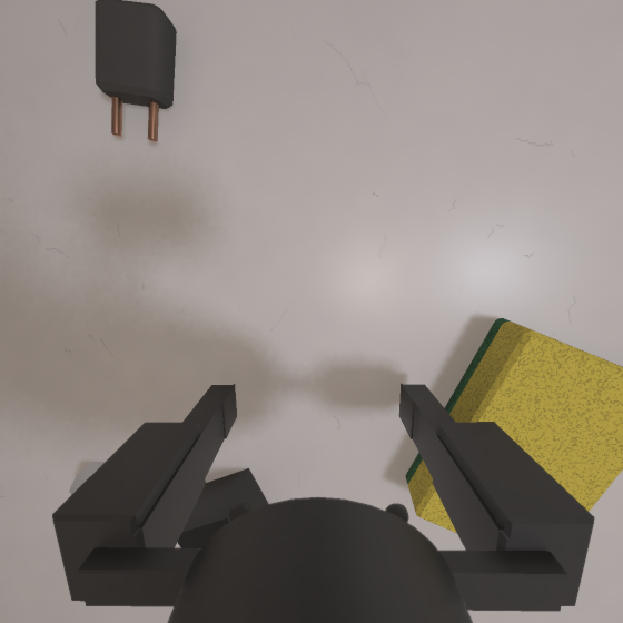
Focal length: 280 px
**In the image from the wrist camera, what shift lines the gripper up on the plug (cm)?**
8.1 centimetres left; 16.1 centimetres up

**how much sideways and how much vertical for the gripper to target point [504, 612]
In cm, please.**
12.4 centimetres right; 15.5 centimetres down

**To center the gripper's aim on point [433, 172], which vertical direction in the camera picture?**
up

